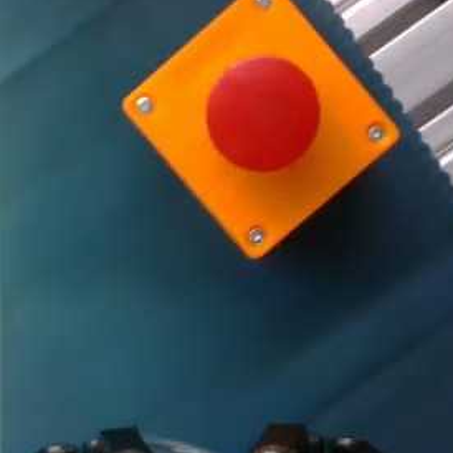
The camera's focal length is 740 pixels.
Query: Would the orange block make it through a 5.2 cm-wide passage?
Result: No.
